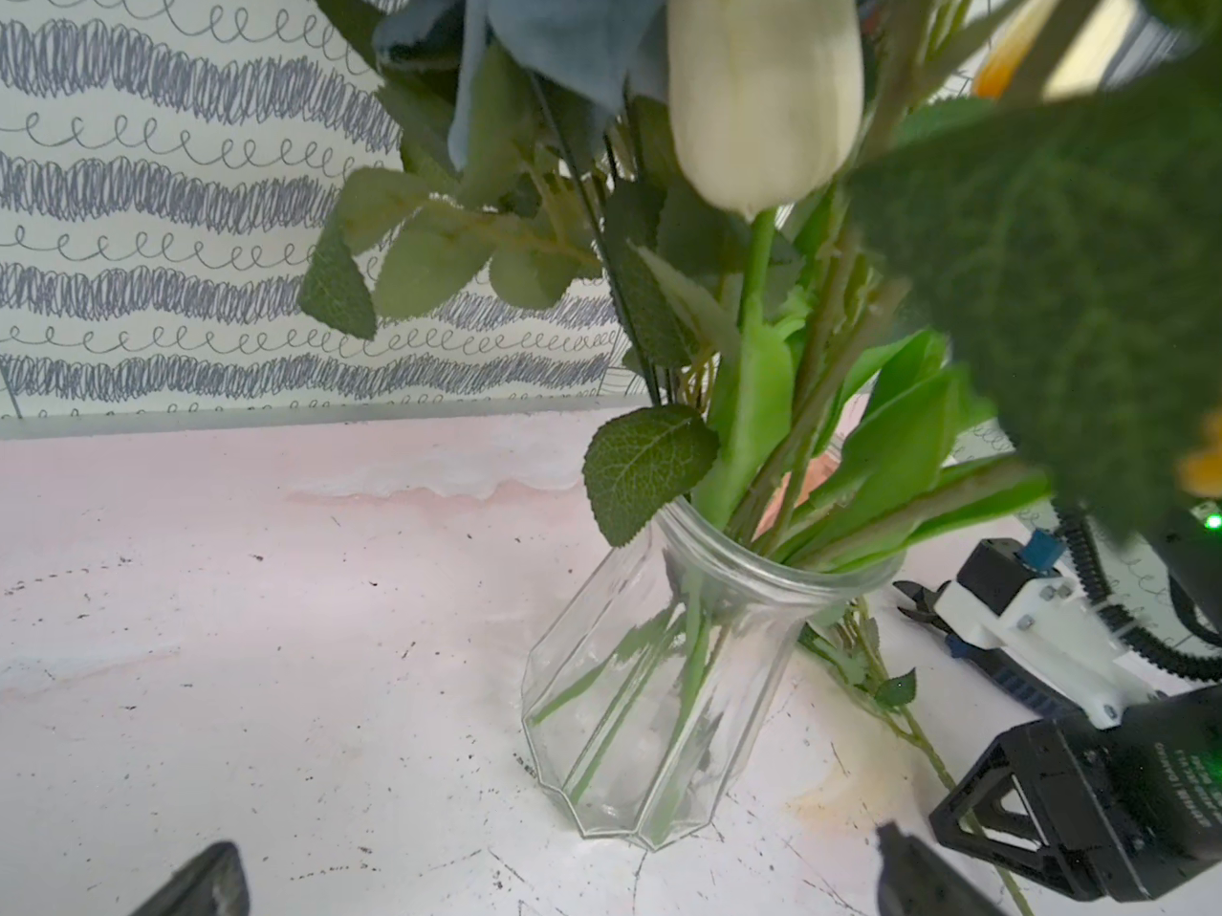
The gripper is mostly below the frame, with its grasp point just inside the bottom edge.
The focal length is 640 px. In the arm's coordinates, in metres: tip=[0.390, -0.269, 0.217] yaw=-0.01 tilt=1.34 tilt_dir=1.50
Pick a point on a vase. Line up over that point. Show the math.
Vase: at (656, 665)
Spot straight below the gripper: below the picture
Offset right in the picture ~ 0.060 m
Offset up in the picture ~ 0.115 m
Picture right, in the arm's axes = (cos(yaw), sin(yaw)) = (cos(-0.01), sin(-0.01)) = (1.000, -0.010)
Picture up, in the arm's axes = (-sin(yaw), cos(yaw)) = (0.010, 1.000)
Move = offset right * picture right + offset up * picture up = 0.060 * (1.000, -0.010) + 0.115 * (0.010, 1.000) = (0.061, 0.114) m
Target = tip + move = (0.390, -0.269) + (0.061, 0.114) = (0.451, -0.155) m
Length of the move = sqrt(0.061**2 + 0.114**2) = 0.129 m
Lined up before the move (within 0.02 m)? 0.129 >= 0.02, so no
